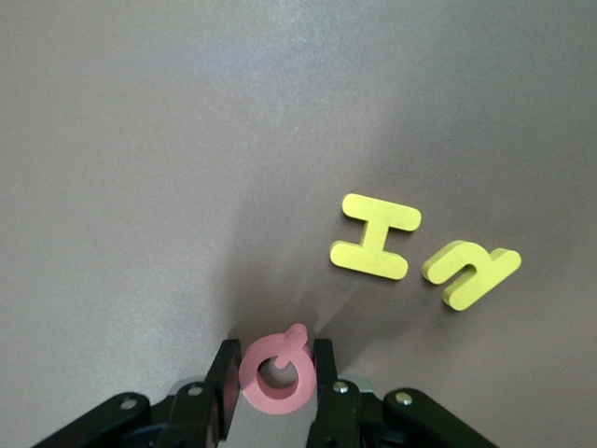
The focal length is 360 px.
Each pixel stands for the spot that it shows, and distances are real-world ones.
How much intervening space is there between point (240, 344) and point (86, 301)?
71 mm

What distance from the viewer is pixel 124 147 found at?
151 millimetres

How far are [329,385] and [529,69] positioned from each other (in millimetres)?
143

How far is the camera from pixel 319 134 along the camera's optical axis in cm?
14.8

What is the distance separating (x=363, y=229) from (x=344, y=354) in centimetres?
5.5

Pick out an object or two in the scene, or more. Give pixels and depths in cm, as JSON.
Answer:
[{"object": "thin yellow lowercase letter", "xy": [471, 269], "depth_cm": 14.7}]

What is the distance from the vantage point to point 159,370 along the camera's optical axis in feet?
0.525

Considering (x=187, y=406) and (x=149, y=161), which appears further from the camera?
(x=149, y=161)

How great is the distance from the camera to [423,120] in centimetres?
14.6

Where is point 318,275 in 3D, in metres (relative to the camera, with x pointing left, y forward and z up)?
(-0.008, 0.154, -0.021)

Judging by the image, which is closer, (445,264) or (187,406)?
(187,406)

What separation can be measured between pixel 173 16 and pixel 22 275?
0.129 metres

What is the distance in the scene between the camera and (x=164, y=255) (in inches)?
6.11

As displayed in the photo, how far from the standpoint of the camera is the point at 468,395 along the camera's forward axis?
0.157 m

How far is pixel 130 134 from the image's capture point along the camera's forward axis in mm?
151

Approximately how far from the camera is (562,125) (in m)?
0.145

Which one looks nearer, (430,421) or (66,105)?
(430,421)

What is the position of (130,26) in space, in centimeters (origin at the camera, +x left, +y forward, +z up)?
(7.0, 14.6, 8.2)
